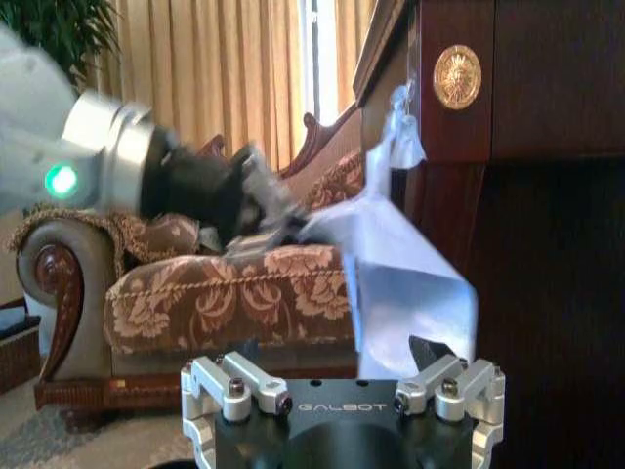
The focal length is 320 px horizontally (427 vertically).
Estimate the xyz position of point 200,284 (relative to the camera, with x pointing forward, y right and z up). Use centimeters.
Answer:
(104.9, -38.3, -11.1)

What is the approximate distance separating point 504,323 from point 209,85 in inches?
101.16

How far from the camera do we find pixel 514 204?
12.74 inches

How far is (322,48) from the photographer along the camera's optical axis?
248.4 centimetres

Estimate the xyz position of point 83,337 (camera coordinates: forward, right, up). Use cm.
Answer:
(111.7, -82.8, -26.0)

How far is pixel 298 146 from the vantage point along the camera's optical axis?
249.9 centimetres

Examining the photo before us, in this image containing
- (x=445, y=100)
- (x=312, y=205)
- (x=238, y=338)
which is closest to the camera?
(x=445, y=100)

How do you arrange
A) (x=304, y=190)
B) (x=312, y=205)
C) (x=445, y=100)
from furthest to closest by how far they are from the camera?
(x=304, y=190), (x=312, y=205), (x=445, y=100)

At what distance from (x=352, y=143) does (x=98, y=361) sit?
148.8cm

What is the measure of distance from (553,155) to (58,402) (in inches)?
58.75

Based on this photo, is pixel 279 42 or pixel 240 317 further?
pixel 279 42

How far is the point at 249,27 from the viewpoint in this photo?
2.425 meters

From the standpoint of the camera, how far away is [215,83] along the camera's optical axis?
8.109 ft

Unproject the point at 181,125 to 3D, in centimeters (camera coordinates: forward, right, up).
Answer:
(251.4, -107.6, 68.4)

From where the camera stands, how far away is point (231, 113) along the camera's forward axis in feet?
8.213

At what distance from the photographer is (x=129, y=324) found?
1035mm

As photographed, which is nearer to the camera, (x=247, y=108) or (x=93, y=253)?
(x=93, y=253)

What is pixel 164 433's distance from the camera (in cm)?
113.3

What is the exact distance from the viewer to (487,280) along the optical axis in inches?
13.03

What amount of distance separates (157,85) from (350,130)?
1596mm

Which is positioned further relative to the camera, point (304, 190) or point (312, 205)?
point (304, 190)

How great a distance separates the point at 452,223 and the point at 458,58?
0.119 metres

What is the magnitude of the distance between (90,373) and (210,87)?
1.843 meters
